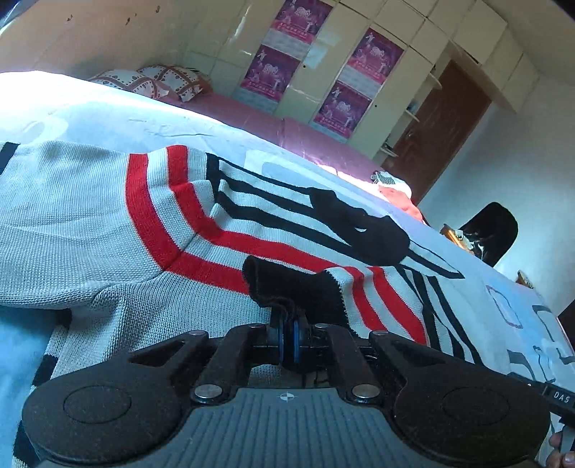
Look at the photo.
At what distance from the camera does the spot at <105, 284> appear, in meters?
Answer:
0.098
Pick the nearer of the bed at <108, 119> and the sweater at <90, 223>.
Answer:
sweater
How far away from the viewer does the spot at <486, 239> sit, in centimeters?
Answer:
220.5
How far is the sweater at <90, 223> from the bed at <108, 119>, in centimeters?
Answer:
17.7
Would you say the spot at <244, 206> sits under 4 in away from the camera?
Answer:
Nope.
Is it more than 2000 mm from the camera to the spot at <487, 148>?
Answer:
Yep.
